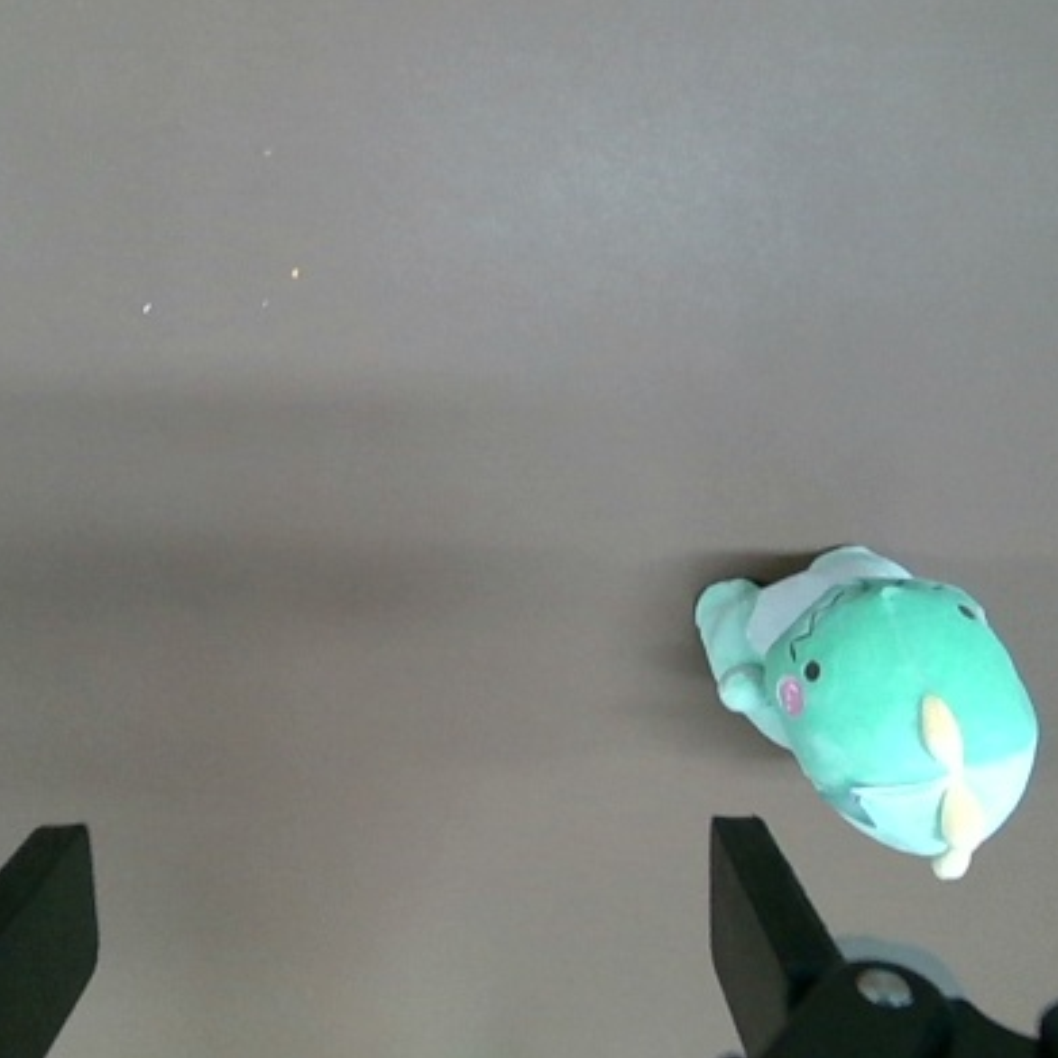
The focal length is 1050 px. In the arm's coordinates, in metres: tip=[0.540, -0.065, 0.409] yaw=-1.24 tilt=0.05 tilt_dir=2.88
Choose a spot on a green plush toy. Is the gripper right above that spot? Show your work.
Green plush toy: at (878, 704)
Where the gripper would land: (466, 448)
Gap right in the image ~ 0.164 m
Gap up in the image ~ -0.077 m
Image right, in the arm's axes = (cos(yaw), sin(yaw)) = (cos(-1.24), sin(-1.24)) = (0.325, -0.946)
Image up, in the arm's axes = (-sin(yaw), cos(yaw)) = (0.946, 0.325)
Move = gap right * image right + gap up * image up = 0.164 * (0.325, -0.946) + (-0.077) * (0.946, 0.325) = (-0.020, -0.180) m
Goal = tip + move = (0.540, -0.065) + (-0.020, -0.180) = (0.520, -0.245) m
Distance to move = sqrt((-0.020)**2 + (-0.180)**2) = 0.181 m
Lined up (within 0.02 m)? 0.181 >= 0.02, so no
